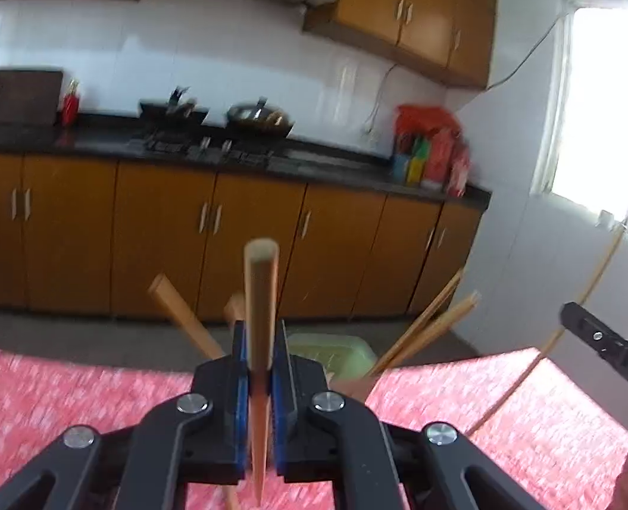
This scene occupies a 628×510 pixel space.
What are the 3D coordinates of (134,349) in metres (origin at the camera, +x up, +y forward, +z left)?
(-0.391, 1.323, 0.716)

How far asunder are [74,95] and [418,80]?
204.4cm

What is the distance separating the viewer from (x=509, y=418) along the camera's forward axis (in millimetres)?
535

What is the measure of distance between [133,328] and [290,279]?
747 mm

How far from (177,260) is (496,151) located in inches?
73.24

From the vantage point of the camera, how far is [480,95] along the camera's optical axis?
6.626 ft

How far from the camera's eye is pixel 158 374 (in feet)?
1.449

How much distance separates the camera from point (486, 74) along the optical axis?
192.2 cm

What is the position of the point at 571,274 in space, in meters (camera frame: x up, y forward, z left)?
(-0.108, 1.515, -1.311)

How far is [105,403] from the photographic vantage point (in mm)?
362

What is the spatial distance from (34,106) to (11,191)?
0.596 meters

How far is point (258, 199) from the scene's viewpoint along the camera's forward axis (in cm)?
145.0

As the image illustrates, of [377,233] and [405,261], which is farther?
[405,261]

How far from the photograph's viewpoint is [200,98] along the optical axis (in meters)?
1.691

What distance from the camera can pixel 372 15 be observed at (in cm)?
150.5

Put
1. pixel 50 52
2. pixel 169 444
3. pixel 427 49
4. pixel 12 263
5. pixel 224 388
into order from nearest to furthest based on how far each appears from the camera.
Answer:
pixel 169 444
pixel 224 388
pixel 12 263
pixel 50 52
pixel 427 49

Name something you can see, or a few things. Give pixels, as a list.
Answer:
- green holder (326, 354)
- wooden chopstick (261, 307)

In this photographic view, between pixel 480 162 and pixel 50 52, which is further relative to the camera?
pixel 480 162
